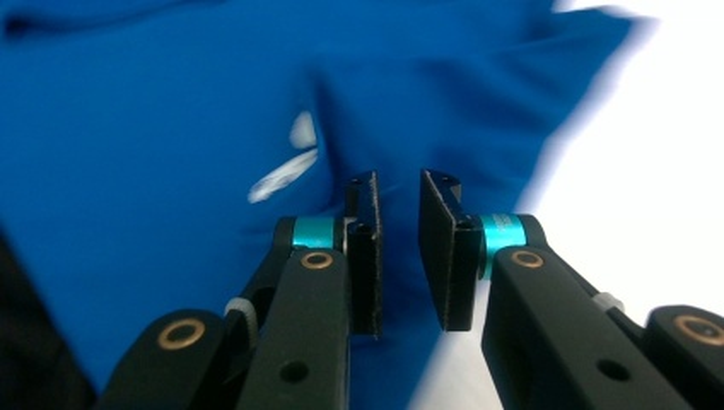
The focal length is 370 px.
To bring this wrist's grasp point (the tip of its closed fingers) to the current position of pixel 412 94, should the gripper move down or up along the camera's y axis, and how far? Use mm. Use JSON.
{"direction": "up", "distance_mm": 55}

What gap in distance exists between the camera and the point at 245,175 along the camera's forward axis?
0.531ft

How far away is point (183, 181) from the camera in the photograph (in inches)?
6.31

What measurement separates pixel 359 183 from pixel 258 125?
0.076 meters

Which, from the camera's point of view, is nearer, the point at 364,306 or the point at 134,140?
the point at 364,306

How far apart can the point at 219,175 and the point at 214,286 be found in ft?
0.157

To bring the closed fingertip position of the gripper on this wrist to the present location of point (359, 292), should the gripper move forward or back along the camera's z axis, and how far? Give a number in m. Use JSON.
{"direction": "back", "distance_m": 0.027}

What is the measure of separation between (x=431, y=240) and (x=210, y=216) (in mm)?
103

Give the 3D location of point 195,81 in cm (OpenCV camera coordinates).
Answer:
(-7.7, -5.7, 17.1)

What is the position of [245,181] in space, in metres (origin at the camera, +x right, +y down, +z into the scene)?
(-0.051, -0.010, 0.161)

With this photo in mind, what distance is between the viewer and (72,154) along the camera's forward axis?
163 mm

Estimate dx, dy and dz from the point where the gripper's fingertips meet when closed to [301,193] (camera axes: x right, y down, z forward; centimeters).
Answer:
(-3.4, -1.1, 4.5)

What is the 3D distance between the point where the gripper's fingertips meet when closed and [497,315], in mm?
47

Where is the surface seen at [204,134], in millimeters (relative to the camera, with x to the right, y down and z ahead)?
(-70, -31, 165)

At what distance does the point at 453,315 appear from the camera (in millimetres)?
89

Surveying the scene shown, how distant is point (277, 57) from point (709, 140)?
0.644ft

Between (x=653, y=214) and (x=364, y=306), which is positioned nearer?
(x=364, y=306)

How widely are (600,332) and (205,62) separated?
0.595 feet

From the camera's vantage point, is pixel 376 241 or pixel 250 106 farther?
pixel 250 106

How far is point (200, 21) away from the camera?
17.4 centimetres

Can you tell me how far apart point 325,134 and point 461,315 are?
10.1cm

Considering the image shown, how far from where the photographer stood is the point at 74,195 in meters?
0.158

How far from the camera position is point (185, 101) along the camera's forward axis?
16.8 cm

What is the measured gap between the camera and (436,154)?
0.161 m

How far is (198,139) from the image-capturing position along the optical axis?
164 millimetres
